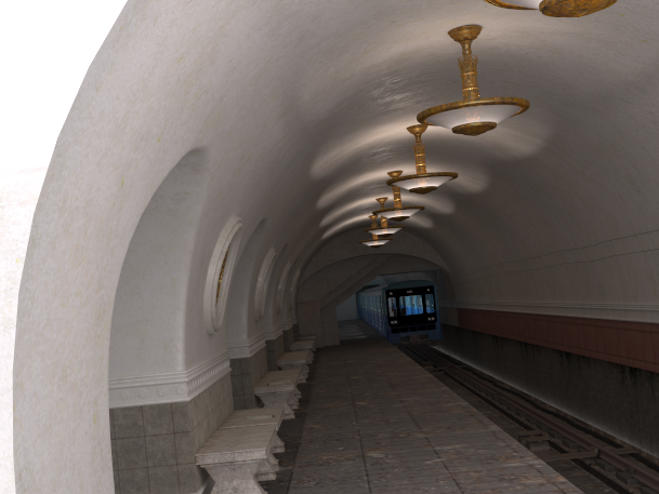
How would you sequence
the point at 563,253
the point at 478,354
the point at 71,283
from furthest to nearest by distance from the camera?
the point at 478,354 → the point at 563,253 → the point at 71,283

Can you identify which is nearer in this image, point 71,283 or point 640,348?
point 71,283

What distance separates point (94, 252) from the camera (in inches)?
190

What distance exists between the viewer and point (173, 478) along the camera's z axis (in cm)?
802

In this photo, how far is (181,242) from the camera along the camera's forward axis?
25.8 ft

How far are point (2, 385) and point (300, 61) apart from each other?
335cm

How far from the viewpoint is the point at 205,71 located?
5.50 m

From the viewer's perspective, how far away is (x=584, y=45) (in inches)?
351

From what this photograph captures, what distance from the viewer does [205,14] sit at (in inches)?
190

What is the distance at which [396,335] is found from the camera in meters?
37.4

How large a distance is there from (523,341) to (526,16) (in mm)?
14579

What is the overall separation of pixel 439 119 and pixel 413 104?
3405 mm

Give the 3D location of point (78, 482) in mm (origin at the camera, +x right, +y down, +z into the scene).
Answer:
(-1220, 1146, 4612)

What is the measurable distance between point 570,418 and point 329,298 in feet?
54.9

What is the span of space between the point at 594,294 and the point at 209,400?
8391 millimetres

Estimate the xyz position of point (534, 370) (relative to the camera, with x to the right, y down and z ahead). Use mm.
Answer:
(4633, 2796, 21630)

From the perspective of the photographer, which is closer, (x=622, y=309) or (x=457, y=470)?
(x=457, y=470)

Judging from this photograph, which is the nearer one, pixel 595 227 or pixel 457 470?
pixel 457 470

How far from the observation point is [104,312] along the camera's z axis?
5.21 meters

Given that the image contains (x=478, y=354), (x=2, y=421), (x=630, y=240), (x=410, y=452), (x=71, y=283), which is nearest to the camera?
(x=71, y=283)

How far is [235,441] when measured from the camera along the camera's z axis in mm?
8670

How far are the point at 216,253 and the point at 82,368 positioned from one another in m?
4.45

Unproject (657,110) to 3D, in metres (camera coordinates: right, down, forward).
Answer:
(3.25, -1.35, 9.59)
